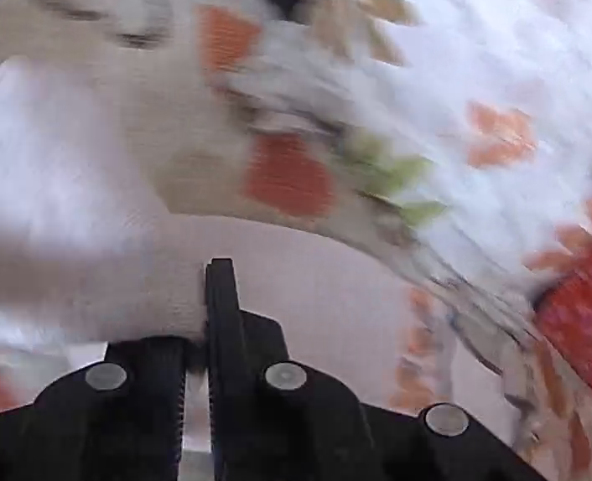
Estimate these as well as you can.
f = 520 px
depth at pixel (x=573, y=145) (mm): 434
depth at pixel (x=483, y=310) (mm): 522
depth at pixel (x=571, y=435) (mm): 573
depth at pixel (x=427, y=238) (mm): 482
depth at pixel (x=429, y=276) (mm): 478
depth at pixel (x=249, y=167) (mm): 372
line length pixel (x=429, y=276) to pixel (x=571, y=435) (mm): 344
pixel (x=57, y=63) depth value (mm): 277
